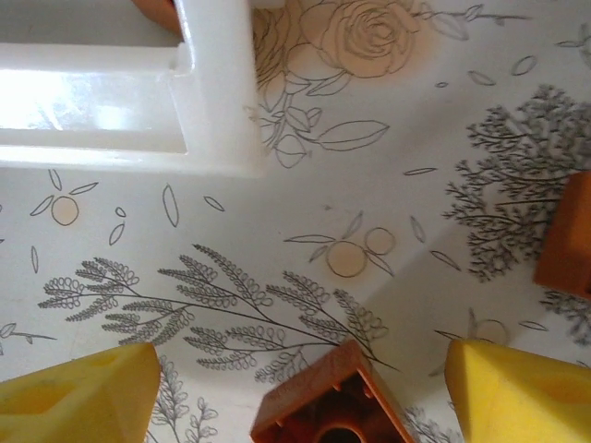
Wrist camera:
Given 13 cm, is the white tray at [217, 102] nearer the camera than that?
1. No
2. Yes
2. Yes
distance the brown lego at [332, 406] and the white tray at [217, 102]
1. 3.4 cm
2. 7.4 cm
2. 7.4 cm
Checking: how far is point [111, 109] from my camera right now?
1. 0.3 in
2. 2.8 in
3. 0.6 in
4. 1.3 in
2. 2.8 in
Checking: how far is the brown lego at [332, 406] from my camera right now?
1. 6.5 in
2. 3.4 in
2. 3.4 in
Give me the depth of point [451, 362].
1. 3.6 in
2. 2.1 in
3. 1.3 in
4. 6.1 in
1. 3.6 in
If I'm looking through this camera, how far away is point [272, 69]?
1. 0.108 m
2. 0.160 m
1. 0.108 m
